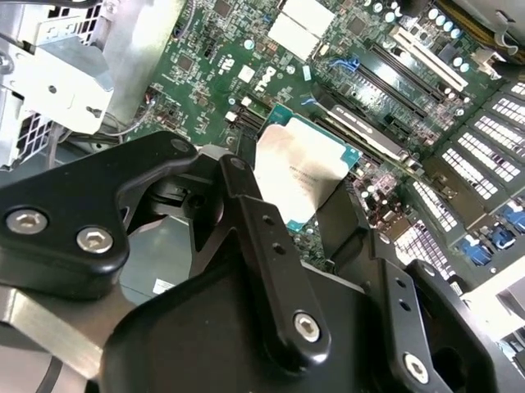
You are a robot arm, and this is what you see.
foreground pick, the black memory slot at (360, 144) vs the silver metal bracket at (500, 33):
the silver metal bracket
